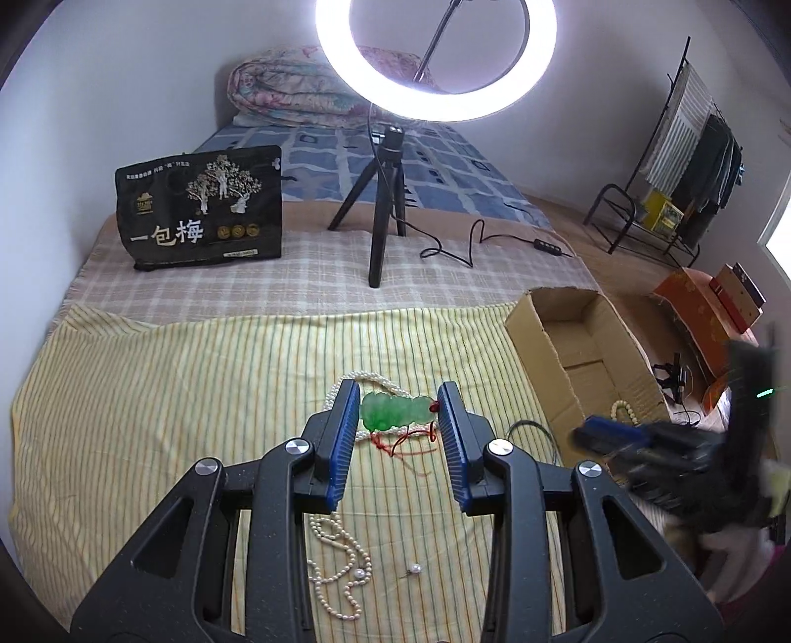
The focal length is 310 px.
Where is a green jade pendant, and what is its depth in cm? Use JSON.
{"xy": [383, 411], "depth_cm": 11.7}
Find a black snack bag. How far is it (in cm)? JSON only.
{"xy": [201, 208], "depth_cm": 30.5}
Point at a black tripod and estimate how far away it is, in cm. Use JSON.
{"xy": [385, 163], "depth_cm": 33.9}
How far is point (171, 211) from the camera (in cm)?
28.6
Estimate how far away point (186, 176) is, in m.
0.274
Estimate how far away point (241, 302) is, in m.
0.320
